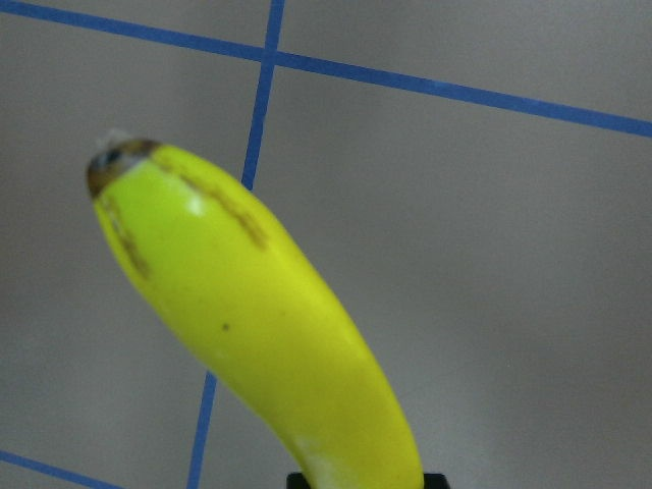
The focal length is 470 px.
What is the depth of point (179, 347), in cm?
39.9
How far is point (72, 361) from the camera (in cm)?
41.5
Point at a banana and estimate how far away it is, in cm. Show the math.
Pixel: (198, 245)
Edge pixels: (206, 366), (317, 274)
Size in the image = √((317 − 206)² + (366 − 274)²) = 144 px
True size ≈ 3.3 cm
Distance = focal length × true size / size in the image = 470 × 3.3 / 144 = 10.8 cm
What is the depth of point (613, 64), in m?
0.317
